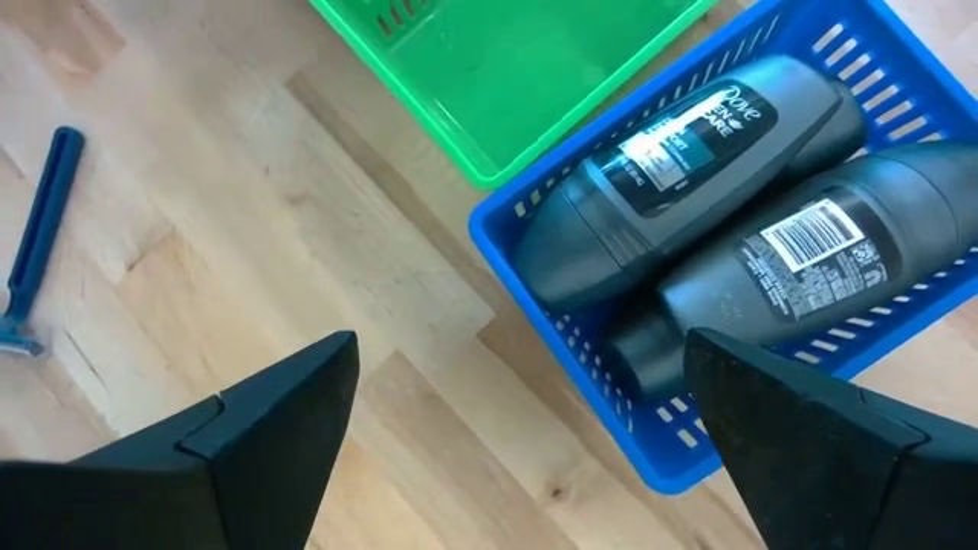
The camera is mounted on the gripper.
Give the lateral move that would center the gripper on the blue tray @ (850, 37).
right 0.114 m
How far forward, along the gripper's axis, is the blue tray from the tips of the jaws?
approx. 0.092 m
